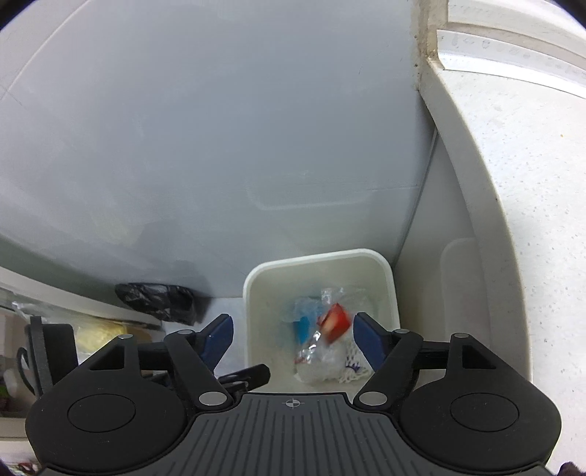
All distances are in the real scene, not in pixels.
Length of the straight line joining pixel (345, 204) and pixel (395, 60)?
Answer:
It's about 7.4 inches.
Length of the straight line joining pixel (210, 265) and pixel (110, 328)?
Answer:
It's about 21.1 inches.
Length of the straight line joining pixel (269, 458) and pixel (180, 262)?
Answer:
It's about 19.9 inches.
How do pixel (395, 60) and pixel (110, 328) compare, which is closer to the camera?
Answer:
It looks like pixel (395, 60) is nearer.
